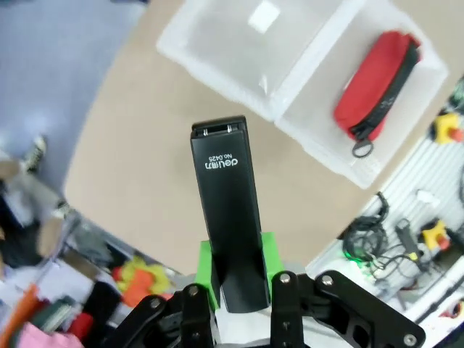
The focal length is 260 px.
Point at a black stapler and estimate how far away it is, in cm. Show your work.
Position in the image: (226, 204)
Edge pixels: (205, 220), (258, 212)
Apparent size = sqrt((258 - 205)^2 + (220 - 212)^2) = 54 px
Real size: about 2.7 cm
Distance from the camera = focal length * real size / apparent size = 260 * 2.7 / 54 = 13.0 cm
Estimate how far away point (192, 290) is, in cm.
10.4
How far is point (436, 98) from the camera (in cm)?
42.5
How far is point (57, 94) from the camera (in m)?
1.268
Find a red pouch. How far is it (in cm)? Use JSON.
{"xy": [377, 80], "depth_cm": 35.9}
